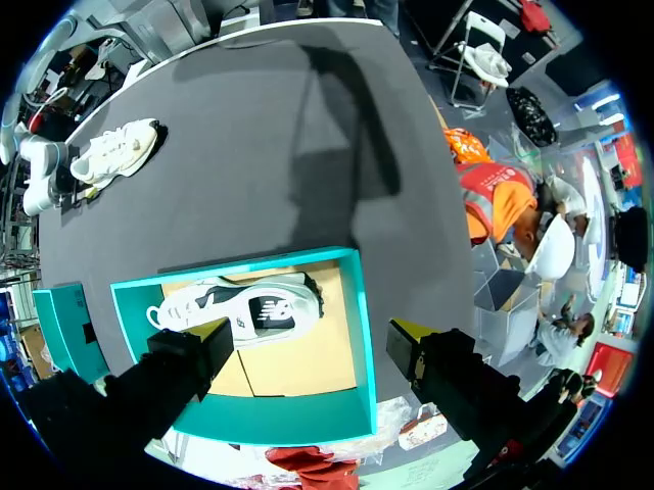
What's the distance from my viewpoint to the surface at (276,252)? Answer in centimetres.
Approx. 36.3 centimetres

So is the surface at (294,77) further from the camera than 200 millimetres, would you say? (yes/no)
Yes

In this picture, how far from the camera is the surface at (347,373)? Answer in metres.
Approx. 0.359 metres

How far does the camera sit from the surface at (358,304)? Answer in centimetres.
Approx. 23.7 centimetres

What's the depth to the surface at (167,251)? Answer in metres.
Approx. 0.357 metres

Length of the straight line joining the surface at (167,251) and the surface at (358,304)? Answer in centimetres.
Approx. 37.1 centimetres

